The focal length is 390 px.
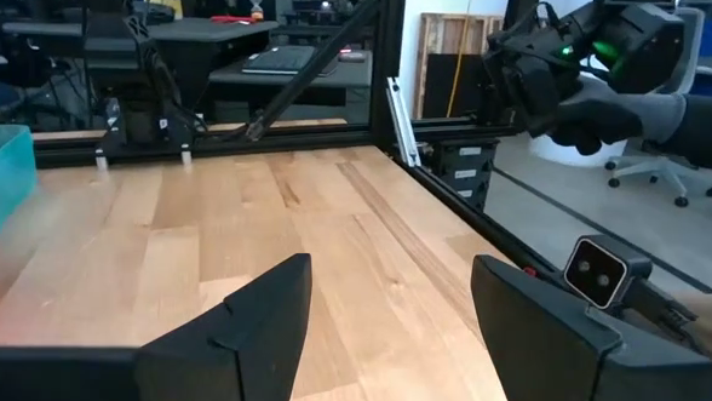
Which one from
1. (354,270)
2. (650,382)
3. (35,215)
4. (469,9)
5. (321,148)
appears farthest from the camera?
(469,9)

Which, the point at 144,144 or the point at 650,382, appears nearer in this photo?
the point at 650,382

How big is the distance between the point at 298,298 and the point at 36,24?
107.5 centimetres

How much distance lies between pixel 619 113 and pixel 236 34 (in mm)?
848

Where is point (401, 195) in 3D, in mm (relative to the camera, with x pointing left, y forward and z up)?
(-57, 497, 6)

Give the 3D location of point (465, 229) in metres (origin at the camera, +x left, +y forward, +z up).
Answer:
(-0.120, 0.428, -0.032)

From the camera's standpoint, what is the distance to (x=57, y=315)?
0.283 metres

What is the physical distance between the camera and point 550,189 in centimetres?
269.9

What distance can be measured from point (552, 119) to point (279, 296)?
325 millimetres

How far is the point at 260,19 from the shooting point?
4.153ft

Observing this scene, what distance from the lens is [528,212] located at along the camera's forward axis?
7.717ft

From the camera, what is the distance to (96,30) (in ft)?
1.531

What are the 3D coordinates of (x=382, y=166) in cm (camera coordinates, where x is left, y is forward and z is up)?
(-3.9, 58.7, 5.0)

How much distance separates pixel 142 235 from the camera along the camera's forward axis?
385mm

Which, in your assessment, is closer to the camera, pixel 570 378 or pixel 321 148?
pixel 570 378

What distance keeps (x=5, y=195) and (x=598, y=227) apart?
100.11 inches

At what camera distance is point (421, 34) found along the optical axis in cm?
332.9

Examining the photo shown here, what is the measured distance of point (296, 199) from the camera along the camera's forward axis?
47.4 centimetres

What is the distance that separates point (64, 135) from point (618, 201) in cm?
292.8

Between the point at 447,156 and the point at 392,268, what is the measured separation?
40.5 centimetres

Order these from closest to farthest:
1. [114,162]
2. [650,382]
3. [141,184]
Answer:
[650,382]
[141,184]
[114,162]

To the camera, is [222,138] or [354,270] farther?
[222,138]

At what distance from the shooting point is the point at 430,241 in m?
0.403
